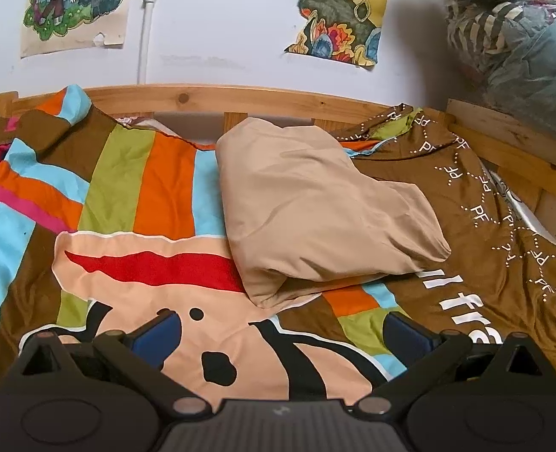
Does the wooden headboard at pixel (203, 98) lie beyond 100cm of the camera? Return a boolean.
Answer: False
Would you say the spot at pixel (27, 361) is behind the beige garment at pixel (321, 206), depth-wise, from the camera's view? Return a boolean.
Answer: False
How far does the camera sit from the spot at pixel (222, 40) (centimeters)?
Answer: 58.0cm.
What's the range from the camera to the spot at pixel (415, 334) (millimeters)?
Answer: 104mm.
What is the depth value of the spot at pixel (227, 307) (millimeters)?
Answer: 323mm.
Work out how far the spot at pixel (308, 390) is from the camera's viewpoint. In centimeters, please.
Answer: 23.1cm.
